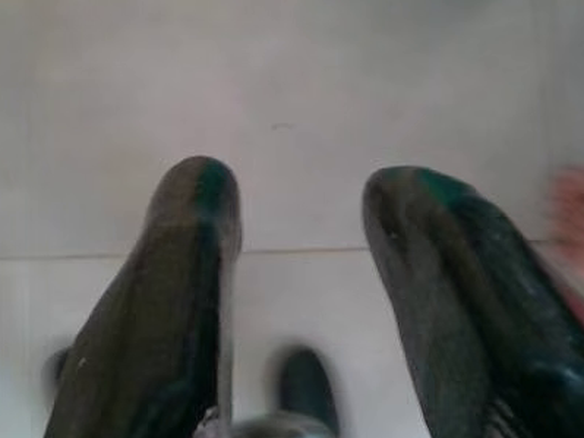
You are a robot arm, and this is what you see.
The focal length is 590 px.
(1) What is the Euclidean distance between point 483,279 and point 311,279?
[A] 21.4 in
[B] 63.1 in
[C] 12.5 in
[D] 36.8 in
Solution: [A] 21.4 in
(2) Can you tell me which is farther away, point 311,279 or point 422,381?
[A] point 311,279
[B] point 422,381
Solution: [A] point 311,279
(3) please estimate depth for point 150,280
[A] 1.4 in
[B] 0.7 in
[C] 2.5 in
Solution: [C] 2.5 in
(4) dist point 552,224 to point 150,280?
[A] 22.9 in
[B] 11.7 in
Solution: [A] 22.9 in
